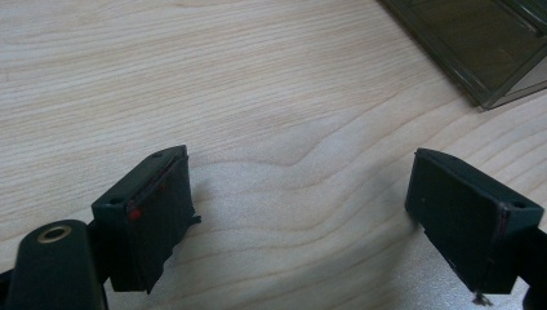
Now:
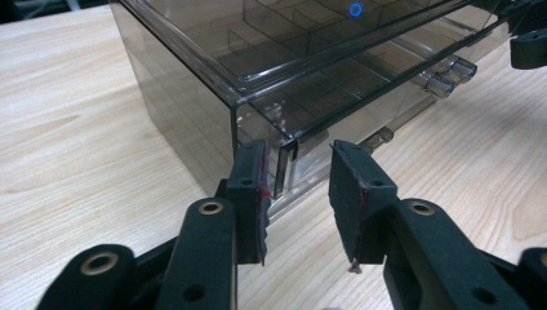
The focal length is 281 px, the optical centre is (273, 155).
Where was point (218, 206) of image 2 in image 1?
on the gripper
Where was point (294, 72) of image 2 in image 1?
moved
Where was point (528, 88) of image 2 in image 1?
out of view
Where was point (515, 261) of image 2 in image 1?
out of view
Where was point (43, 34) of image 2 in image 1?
out of view
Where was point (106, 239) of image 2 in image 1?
[293, 76]
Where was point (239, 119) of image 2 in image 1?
moved
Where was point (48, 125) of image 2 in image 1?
out of view
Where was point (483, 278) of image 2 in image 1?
on the gripper
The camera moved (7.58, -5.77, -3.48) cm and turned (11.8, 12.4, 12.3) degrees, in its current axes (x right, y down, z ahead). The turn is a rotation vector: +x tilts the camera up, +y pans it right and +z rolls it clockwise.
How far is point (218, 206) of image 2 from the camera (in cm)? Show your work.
In image 1: it moves with the camera, so can't triangulate
Depth by eye ≈ 7.1 cm
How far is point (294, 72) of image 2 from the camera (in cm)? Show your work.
In image 1: it moved, so can't triangulate
Depth by eye ≈ 9.3 cm
